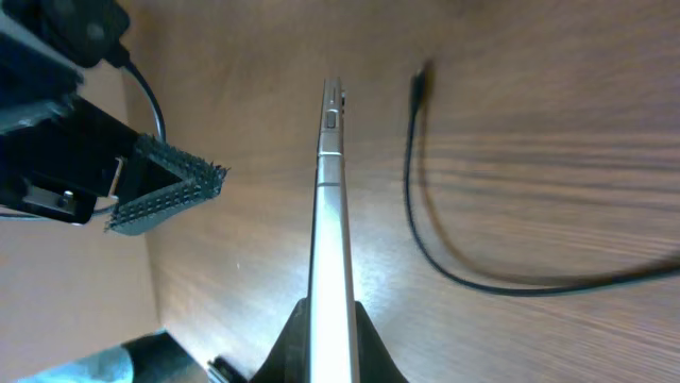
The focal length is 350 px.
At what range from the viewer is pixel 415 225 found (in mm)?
268

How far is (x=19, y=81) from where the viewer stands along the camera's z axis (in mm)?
115

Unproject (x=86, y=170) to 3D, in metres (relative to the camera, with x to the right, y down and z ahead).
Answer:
(-0.152, -0.012, 0.207)

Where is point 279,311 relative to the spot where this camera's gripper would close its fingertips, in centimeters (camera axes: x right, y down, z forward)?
(-7.1, 11.6, 33.6)

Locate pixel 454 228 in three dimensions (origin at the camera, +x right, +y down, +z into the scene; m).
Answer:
(0.083, 0.027, 0.245)

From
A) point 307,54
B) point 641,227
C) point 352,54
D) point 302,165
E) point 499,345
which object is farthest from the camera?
point 302,165

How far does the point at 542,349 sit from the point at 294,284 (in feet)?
0.844

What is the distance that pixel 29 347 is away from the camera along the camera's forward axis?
0.703 m

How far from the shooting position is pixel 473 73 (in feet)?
0.726

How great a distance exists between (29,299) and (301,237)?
27.18 inches

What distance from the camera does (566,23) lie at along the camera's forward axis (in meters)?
0.182

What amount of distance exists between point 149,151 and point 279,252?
22.1 centimetres

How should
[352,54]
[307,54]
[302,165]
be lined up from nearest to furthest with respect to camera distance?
[352,54], [307,54], [302,165]

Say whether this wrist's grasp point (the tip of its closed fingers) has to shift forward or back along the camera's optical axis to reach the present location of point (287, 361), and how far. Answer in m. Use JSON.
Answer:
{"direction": "back", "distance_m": 0.033}

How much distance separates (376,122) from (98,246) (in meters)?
0.764

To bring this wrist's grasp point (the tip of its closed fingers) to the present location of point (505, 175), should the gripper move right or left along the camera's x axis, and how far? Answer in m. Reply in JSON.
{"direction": "right", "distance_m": 0.106}

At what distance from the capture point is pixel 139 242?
81.8cm

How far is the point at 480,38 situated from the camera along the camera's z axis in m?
0.215

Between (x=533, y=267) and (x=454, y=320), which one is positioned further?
(x=454, y=320)

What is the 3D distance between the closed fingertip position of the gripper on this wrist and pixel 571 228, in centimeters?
16.5

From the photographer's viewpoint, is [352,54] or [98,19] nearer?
[98,19]

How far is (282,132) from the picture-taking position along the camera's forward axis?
37.9cm

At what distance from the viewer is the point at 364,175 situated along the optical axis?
299 mm

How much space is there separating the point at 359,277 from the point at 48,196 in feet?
0.776

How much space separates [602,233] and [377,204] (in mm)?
155

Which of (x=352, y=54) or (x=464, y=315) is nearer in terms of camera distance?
(x=464, y=315)

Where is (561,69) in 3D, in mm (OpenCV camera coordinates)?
(123, -66, 187)
